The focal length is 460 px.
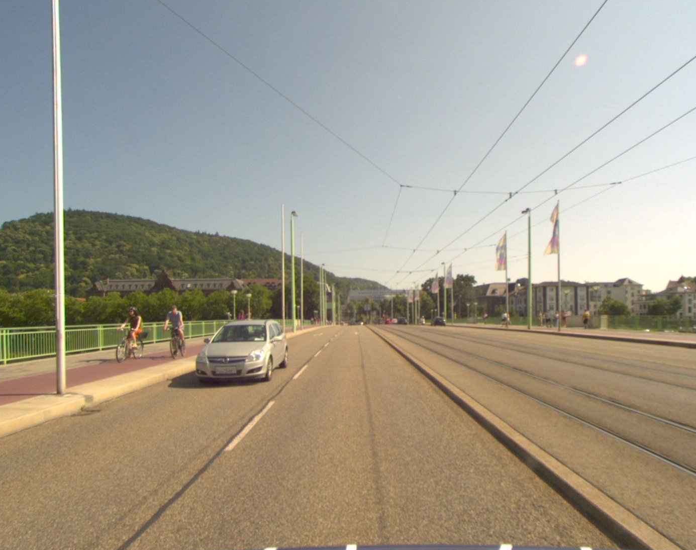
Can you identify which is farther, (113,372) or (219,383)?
(113,372)

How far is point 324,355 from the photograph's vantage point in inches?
715

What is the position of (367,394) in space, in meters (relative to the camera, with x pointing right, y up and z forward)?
(0.41, -2.48, 9.28)

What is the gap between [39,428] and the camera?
682cm

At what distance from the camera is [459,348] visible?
1936 centimetres

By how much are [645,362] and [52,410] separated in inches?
619

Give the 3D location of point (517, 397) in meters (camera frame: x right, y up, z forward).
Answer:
(3.10, -2.23, 8.13)

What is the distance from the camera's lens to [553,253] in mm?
34451

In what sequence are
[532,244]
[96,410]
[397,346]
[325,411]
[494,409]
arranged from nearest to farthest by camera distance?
1. [494,409]
2. [325,411]
3. [96,410]
4. [397,346]
5. [532,244]

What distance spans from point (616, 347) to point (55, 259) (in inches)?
857

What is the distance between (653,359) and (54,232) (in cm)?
1726

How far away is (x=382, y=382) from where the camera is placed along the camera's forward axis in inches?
426

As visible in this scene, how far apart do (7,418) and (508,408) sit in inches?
311

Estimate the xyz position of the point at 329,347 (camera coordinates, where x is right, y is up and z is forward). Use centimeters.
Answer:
(-88, -365, 2251)

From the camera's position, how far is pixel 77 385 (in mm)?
10159

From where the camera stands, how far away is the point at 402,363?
1451 cm

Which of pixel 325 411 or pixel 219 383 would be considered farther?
pixel 219 383

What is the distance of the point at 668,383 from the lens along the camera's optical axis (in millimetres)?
9349

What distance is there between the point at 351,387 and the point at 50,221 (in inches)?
264

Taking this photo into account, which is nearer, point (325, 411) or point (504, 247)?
point (325, 411)

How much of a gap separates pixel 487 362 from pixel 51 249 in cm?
1139

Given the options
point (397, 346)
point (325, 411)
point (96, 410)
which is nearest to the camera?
point (325, 411)

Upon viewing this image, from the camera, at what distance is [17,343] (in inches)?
534
